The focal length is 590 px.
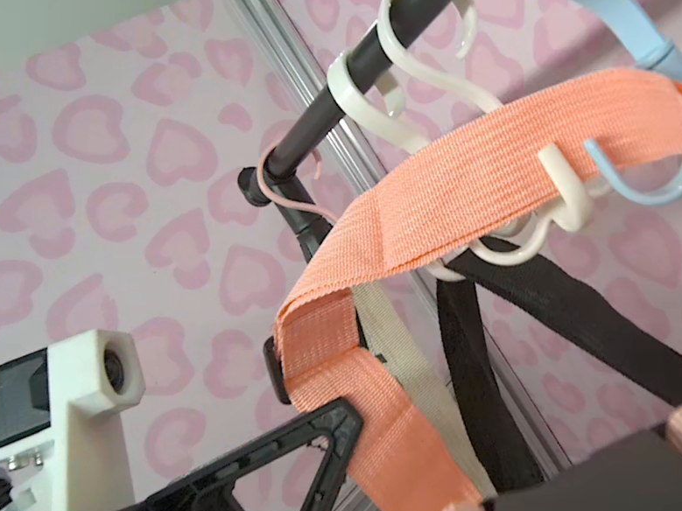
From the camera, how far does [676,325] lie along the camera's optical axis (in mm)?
469

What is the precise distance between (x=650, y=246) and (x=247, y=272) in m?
0.502

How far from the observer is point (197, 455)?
2.462 feet

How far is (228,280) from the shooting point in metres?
0.790

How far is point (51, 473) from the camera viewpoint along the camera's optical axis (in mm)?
281

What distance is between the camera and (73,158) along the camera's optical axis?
742 mm

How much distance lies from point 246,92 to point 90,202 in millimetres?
225

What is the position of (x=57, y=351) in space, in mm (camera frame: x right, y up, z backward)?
(-122, -37, -301)

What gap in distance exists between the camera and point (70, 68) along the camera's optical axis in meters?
0.757

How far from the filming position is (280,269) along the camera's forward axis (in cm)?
81.2

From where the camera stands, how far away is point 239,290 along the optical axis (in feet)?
2.595

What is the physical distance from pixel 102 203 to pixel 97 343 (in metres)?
0.486

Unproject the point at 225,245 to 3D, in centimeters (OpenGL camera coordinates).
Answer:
(-13.7, 1.7, -79.4)

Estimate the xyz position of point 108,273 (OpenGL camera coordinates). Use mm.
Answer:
(-253, -13, -744)

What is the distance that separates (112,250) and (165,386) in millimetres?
157

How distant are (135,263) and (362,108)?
53.9 cm

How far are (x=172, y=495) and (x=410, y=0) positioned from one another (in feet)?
0.682

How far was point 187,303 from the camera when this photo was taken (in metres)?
0.770
